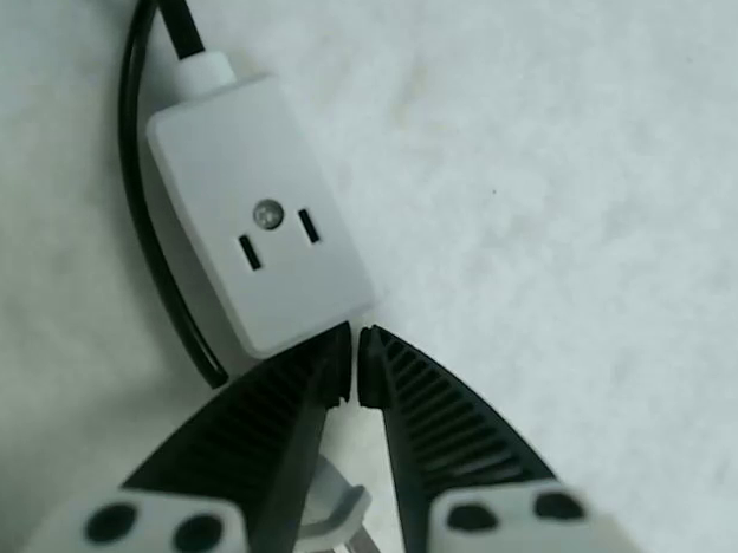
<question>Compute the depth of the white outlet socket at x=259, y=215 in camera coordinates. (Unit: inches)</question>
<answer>I'd say 4.3 in.</answer>
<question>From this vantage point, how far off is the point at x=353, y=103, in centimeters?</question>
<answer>Estimated at 12.5 cm.</answer>
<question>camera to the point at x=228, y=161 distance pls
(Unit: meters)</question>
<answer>It's about 0.107 m away.</answer>
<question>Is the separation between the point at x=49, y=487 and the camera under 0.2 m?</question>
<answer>yes</answer>
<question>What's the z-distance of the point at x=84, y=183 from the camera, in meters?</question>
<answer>Looks like 0.116 m.</answer>
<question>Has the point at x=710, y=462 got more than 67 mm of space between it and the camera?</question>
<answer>yes</answer>
